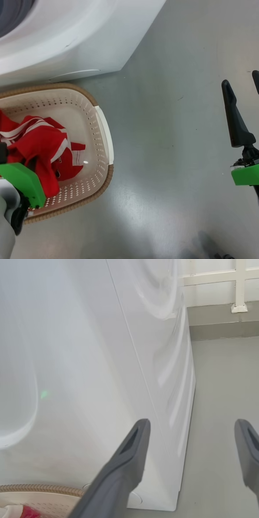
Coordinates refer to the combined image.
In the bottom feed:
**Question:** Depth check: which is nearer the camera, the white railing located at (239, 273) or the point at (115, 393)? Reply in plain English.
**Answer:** In the comparison between the white railing located at (239, 273) and the point at (115, 393), the closer to the camera is the point at (115, 393).

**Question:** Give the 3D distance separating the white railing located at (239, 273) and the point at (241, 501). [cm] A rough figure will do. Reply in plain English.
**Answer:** The point at (241, 501) lies at a distance from the white railing located at (239, 273) of about 80 cm.

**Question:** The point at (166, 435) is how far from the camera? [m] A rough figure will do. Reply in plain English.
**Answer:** Measured from the camera, the point at (166, 435) is 0.33 m away.

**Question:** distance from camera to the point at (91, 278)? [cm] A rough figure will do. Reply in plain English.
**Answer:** The camera is separated from the point at (91, 278) by 17 cm.

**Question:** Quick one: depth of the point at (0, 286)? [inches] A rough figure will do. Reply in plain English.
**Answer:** From the lens, the point at (0, 286) is about 8 in away.

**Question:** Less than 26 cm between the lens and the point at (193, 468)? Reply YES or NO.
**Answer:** NO

